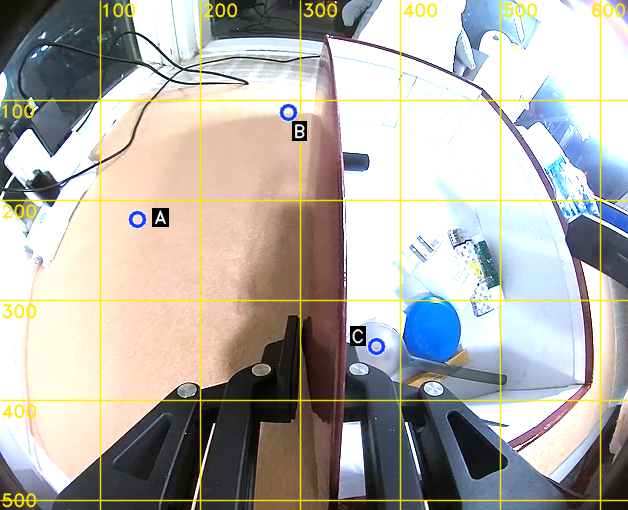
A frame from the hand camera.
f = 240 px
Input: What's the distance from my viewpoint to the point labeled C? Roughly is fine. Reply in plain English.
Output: The point labeled C lies at roughly 14 centimeters from the camera.
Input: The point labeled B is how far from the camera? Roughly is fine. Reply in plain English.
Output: From the lens, the point labeled B is about 24 centimeters away.
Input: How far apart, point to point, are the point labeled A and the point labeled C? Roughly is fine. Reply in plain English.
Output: Measured in 3D, the distance from the point labeled A to the point labeled C is 22 centimeters.
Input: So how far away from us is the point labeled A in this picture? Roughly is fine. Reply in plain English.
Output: Along the camera's viewing axis, the point labeled A is 17 centimeters out.
